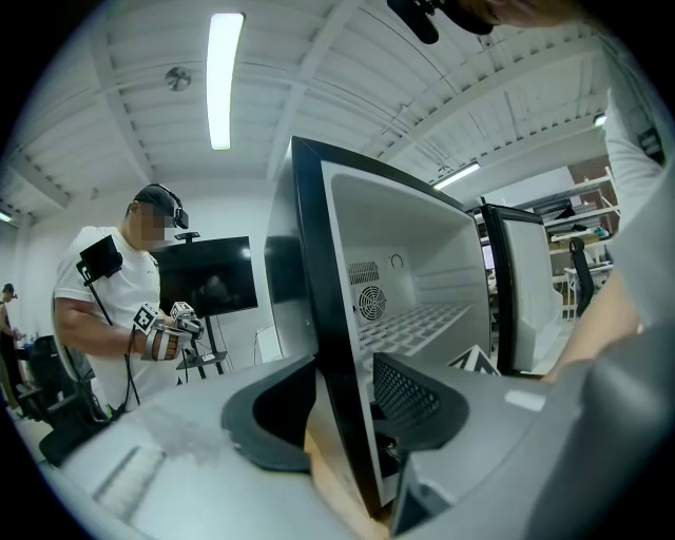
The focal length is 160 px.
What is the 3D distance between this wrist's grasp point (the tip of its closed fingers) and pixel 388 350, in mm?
103

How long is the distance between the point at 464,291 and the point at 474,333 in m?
0.110

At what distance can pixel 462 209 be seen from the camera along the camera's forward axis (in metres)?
0.262

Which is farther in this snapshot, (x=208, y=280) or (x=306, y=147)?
(x=208, y=280)

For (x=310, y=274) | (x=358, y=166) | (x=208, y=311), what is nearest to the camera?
(x=310, y=274)

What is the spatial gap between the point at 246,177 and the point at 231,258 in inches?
55.11

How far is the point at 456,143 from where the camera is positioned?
1.729 meters

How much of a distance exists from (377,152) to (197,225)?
2693mm

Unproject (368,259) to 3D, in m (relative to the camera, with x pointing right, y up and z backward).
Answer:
(0.064, 0.035, -0.389)

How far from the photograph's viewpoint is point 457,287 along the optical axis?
34.7 centimetres

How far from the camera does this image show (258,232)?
194.8 cm

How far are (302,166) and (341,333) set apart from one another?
12.8 cm

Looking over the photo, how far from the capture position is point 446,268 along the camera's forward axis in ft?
1.203

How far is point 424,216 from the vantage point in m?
0.209

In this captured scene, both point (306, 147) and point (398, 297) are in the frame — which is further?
point (398, 297)

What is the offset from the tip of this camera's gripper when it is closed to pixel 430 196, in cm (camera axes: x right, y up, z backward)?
(11.3, 16.0, -8.1)

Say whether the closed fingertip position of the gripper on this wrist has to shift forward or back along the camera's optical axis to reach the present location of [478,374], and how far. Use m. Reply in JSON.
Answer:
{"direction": "back", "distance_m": 0.062}

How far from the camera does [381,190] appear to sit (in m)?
0.152

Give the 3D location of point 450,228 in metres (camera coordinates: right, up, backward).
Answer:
(0.258, 0.109, -0.331)

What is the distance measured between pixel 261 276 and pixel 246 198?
112.3 centimetres

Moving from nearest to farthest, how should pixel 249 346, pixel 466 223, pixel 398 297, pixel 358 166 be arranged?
pixel 358 166 → pixel 466 223 → pixel 398 297 → pixel 249 346

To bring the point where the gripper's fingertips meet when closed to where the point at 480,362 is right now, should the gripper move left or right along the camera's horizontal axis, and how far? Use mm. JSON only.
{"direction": "right", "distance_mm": 120}

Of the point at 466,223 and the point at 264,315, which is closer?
the point at 466,223

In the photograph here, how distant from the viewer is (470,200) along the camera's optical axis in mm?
3097

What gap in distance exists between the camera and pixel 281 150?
155.9 centimetres

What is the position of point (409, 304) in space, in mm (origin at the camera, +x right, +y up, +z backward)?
(196, -89, -443)

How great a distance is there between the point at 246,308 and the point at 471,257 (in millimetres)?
1704
